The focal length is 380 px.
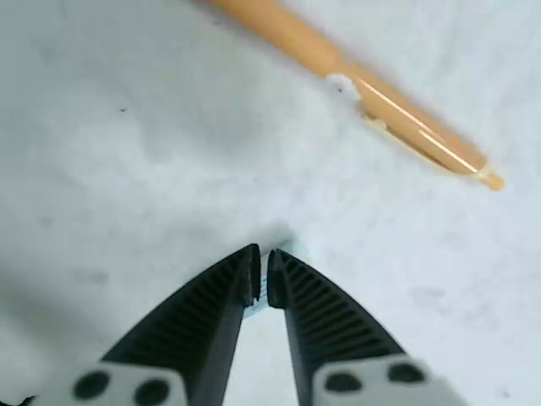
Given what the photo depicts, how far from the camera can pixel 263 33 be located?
125 mm

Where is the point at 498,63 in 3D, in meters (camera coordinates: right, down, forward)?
(0.072, -0.046, 0.127)

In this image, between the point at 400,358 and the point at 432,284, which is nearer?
the point at 400,358

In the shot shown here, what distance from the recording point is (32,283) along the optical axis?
18.0 centimetres

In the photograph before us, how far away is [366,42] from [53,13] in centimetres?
10.4

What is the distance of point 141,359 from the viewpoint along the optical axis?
0.08 meters

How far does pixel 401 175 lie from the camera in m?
0.15

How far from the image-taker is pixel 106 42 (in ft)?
0.42

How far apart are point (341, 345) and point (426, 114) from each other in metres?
0.09

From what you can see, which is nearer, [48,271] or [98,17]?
[98,17]

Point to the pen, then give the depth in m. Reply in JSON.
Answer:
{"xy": [406, 127], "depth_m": 0.135}

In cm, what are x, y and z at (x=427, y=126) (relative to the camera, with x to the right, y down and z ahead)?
(5.2, -2.7, 13.5)

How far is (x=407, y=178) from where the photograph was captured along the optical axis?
148 mm

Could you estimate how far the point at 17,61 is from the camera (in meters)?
0.13

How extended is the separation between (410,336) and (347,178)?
0.09m

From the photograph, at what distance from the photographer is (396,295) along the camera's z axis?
17.5 cm

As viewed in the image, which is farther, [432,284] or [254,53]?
[432,284]

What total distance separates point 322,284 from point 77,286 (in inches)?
4.98
